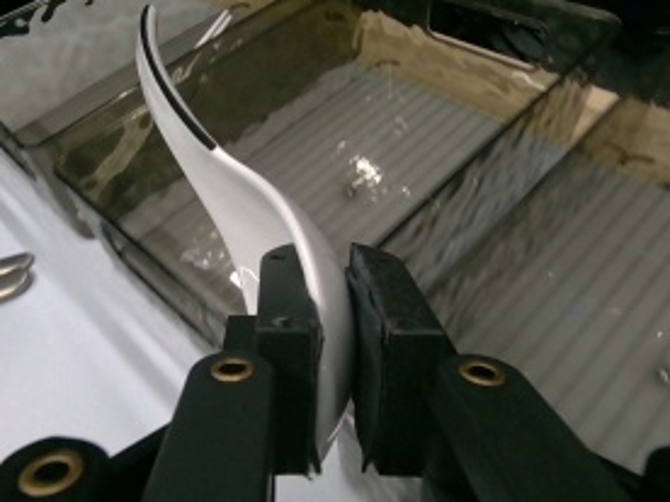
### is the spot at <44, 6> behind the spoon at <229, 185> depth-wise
Yes

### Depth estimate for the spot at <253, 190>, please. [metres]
0.103m

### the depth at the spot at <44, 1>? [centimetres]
35.5cm

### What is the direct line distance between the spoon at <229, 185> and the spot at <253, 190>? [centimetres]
1.0cm

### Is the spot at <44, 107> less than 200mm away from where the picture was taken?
No

